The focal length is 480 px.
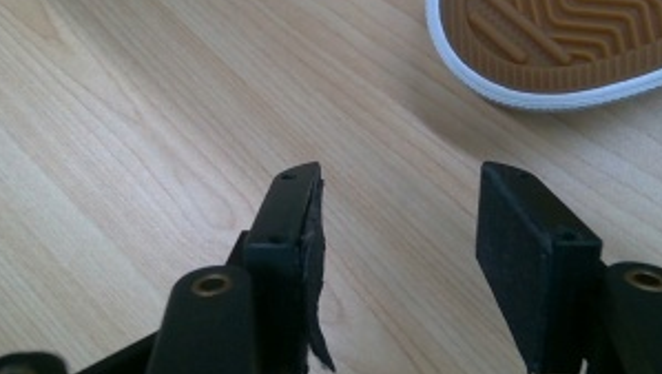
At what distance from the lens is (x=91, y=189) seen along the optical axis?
0.183 meters

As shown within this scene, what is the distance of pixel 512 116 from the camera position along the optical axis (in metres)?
0.163

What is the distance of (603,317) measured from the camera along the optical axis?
0.217 ft

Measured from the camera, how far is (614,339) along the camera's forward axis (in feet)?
0.202

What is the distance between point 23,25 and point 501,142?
19.2 centimetres

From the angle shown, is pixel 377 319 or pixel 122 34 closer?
pixel 377 319

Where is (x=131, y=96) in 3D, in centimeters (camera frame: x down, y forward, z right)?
(-3.5, 18.6, -7.5)

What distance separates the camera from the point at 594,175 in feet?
0.515

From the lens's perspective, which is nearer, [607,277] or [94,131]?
[607,277]

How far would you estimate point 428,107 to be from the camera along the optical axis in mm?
168

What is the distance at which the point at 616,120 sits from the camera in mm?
158

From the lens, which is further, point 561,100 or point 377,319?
point 377,319

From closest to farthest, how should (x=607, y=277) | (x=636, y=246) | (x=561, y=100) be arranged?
(x=607, y=277)
(x=561, y=100)
(x=636, y=246)

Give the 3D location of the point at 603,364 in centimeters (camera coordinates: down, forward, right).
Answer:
(2.5, 6.6, 3.8)

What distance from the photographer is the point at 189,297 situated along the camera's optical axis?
7.0 centimetres

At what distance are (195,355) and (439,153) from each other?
12.4 cm

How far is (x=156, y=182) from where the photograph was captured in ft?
0.590

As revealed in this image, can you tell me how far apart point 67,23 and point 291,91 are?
97 millimetres

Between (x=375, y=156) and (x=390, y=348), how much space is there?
2.56 inches

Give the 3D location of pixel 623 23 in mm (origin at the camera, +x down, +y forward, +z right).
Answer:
(-44, 121, 78)

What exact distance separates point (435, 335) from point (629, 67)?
0.328 feet

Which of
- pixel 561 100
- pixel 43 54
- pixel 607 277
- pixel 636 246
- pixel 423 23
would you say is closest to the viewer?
pixel 607 277

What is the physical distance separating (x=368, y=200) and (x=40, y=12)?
0.500 ft
